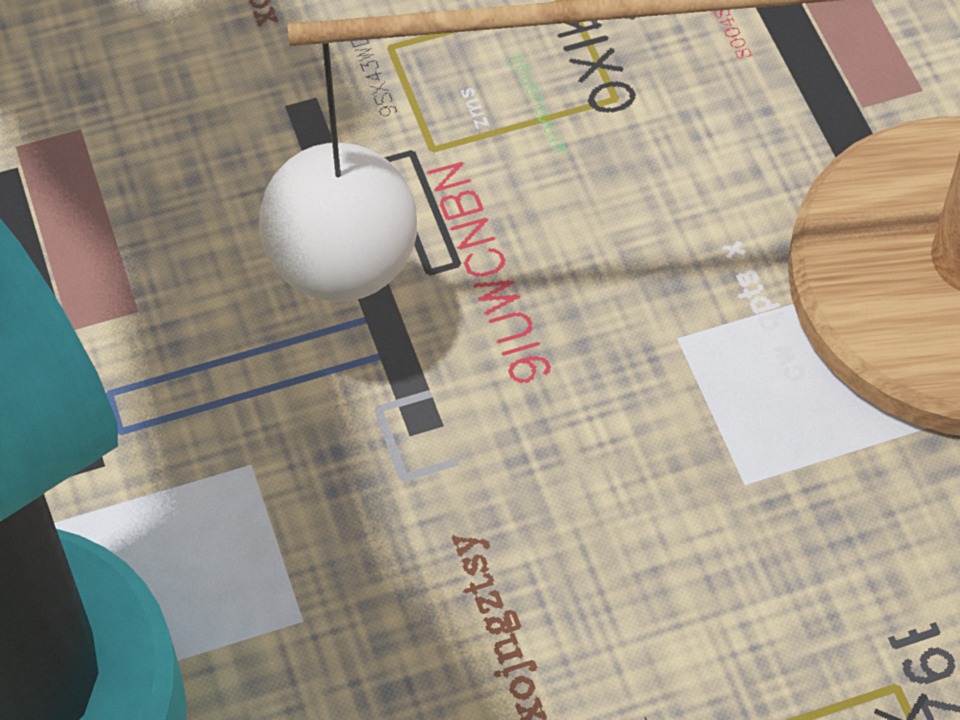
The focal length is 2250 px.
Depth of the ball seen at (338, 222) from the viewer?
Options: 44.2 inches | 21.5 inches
21.5 inches

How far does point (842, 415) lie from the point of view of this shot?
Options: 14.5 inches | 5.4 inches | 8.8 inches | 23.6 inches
23.6 inches

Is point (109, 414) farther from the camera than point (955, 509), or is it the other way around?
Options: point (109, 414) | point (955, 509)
point (955, 509)

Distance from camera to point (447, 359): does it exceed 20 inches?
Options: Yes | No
Yes

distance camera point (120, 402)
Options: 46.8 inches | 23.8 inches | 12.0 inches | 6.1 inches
23.8 inches

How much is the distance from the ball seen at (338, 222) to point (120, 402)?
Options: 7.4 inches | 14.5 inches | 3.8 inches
3.8 inches

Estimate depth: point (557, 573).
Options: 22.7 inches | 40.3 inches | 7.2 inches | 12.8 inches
22.7 inches

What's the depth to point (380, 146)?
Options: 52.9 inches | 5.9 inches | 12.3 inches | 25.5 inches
25.5 inches

